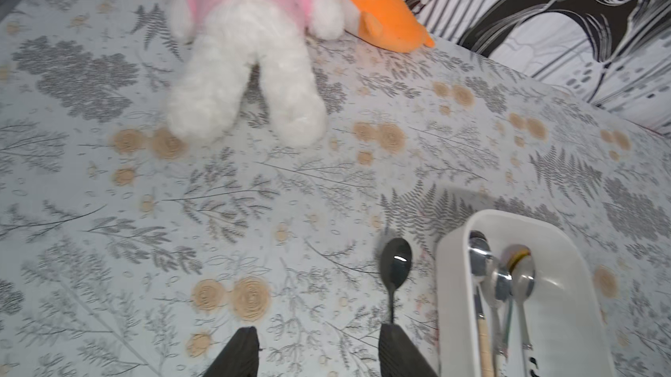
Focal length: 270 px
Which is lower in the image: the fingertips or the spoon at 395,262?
The fingertips.

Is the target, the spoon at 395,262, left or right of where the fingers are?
Right.

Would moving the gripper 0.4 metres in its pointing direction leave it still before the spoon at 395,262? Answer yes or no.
No.

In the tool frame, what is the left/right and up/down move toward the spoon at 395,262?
0.088 metres right / 0.113 metres down.

